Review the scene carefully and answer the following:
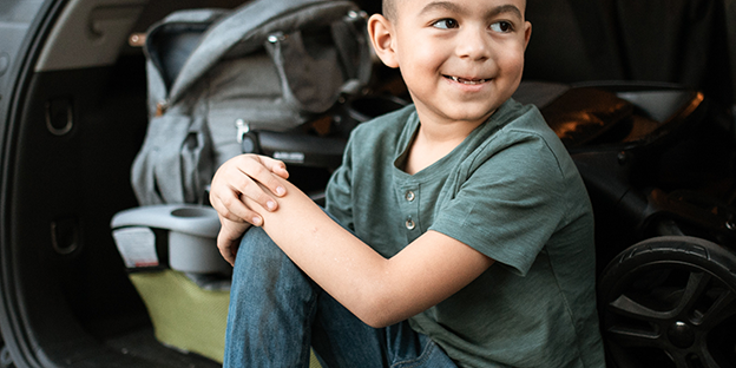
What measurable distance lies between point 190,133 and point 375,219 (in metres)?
0.68

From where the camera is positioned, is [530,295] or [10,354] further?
[10,354]

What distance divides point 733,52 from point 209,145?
1.25 m

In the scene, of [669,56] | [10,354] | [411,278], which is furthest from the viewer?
[669,56]

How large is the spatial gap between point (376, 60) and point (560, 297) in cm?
112

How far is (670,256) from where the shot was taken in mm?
1474

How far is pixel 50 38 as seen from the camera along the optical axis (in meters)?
2.03

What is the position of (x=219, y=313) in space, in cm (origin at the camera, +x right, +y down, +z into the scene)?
(-27, 24, 201)

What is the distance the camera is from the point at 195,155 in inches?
83.0

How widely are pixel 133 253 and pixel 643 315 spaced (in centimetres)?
100

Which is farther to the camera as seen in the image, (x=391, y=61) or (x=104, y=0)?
(x=104, y=0)

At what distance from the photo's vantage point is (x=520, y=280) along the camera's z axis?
4.71ft

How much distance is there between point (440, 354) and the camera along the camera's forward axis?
1.50 m

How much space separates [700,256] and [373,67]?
1.10 metres

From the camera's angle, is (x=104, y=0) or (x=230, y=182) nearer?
(x=230, y=182)

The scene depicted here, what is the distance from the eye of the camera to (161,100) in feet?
7.27

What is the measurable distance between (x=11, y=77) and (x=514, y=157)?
3.41ft

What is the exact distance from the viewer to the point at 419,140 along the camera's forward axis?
158cm

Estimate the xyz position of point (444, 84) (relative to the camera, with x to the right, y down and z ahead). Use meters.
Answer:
(0.10, -0.13, 1.45)

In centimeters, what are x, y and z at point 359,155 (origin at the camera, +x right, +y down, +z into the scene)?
(-1, -4, 161)

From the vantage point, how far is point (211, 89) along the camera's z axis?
2.22 metres

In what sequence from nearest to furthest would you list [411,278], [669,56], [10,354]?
[411,278]
[10,354]
[669,56]

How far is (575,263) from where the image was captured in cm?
147
